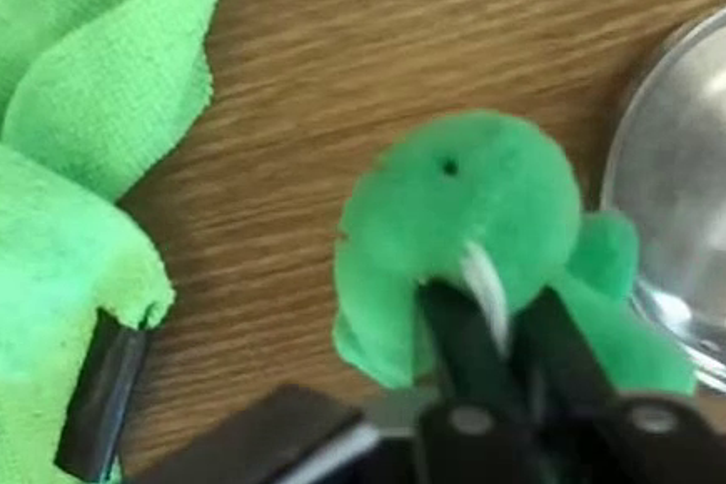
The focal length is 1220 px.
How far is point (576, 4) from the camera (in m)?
0.30
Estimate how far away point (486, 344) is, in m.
0.15
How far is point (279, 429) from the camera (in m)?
0.12
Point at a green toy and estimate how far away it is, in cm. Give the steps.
Position in the image: (466, 189)
Edges: (338, 248), (636, 253)
Apparent span = sqrt((636 - 338)^2 + (253 - 248)^2) = 298 px
Physical span ≈ 4.4 cm
Depth = focal length * physical span / apparent span = 1220 * 4.4 / 298 = 18.0 cm
